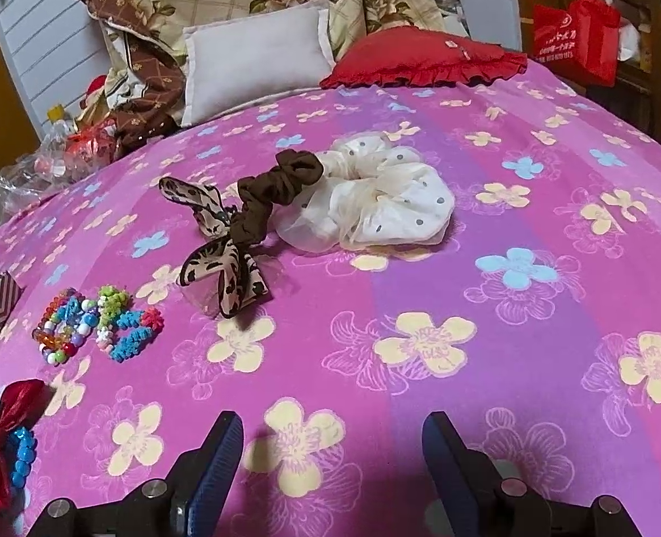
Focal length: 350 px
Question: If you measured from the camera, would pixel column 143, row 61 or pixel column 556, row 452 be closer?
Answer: Pixel column 556, row 452.

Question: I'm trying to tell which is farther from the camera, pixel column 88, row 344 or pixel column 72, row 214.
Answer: Pixel column 72, row 214.

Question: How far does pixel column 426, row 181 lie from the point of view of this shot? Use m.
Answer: 0.204m.

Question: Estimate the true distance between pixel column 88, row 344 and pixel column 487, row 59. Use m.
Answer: 0.690m.

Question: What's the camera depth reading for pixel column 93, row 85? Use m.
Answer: 0.862m.

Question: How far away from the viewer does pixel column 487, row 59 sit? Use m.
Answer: 0.502m.

